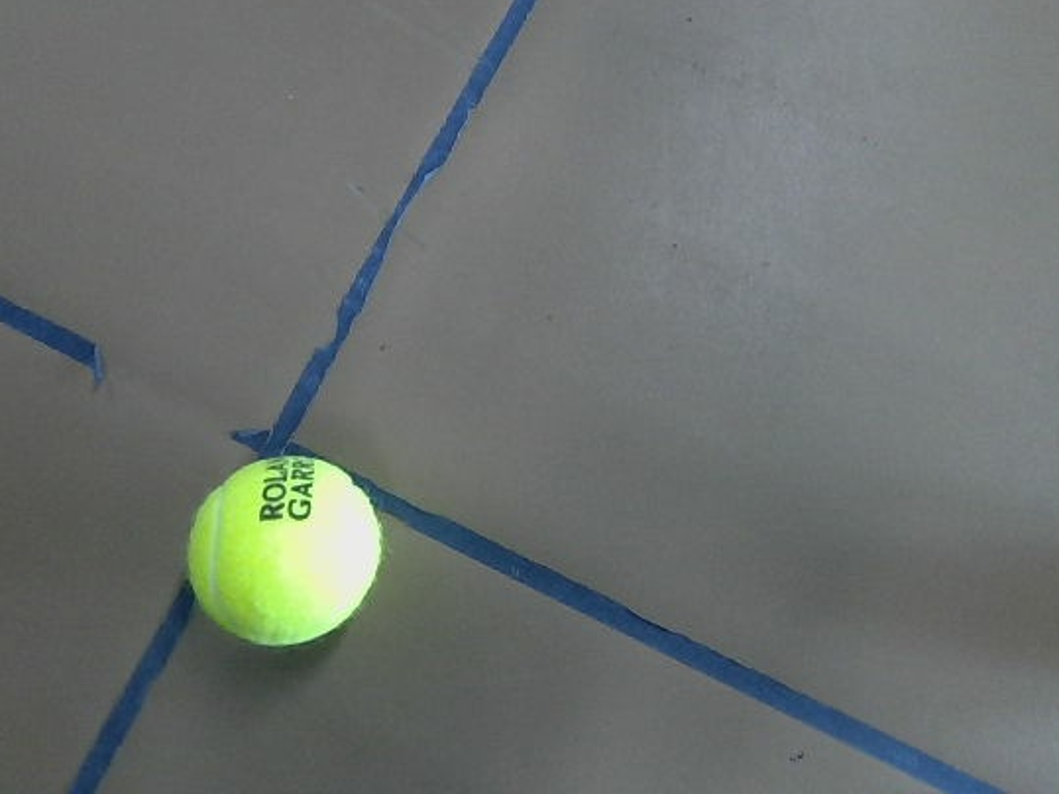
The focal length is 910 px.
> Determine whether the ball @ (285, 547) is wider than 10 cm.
nope
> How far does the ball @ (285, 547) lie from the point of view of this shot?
approximately 31.2 cm
